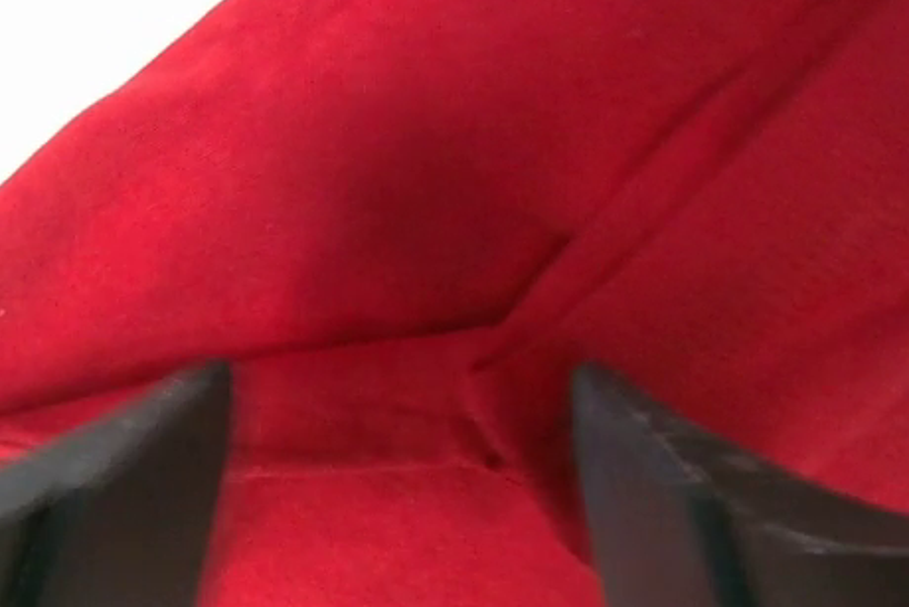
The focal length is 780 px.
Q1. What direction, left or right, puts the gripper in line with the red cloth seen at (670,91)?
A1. Right.

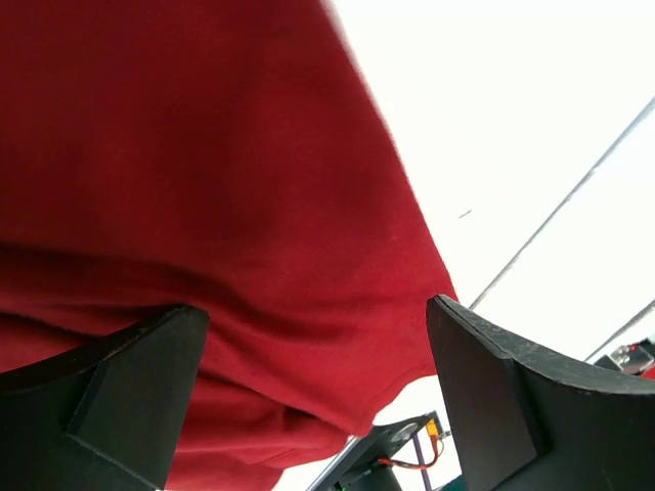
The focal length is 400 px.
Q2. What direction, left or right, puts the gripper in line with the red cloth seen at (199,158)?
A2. Left.

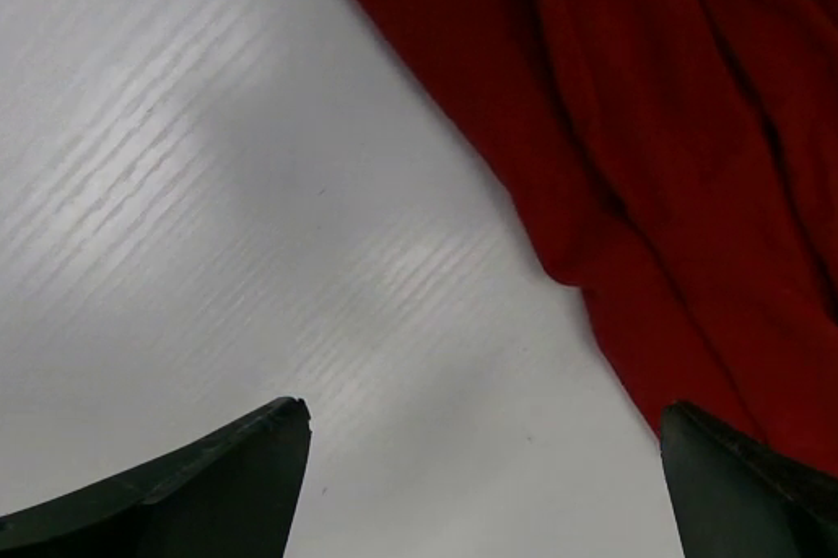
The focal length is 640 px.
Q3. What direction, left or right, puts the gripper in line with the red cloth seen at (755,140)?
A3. Right.

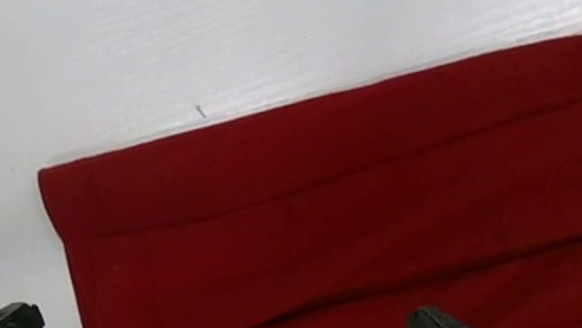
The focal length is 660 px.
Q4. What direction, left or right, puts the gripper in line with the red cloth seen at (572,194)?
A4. Right.

